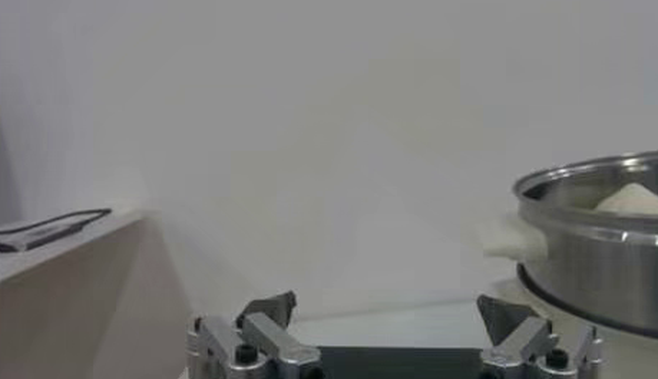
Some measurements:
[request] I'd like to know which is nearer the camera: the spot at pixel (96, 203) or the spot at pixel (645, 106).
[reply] the spot at pixel (645, 106)
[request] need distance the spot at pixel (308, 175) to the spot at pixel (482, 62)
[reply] 29.9 centimetres
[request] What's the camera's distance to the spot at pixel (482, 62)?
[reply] 64.8 centimetres
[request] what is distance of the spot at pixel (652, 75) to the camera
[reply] 61.3 centimetres
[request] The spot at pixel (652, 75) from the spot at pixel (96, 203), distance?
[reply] 84.4 centimetres
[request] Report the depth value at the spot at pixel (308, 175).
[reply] 70.9 centimetres
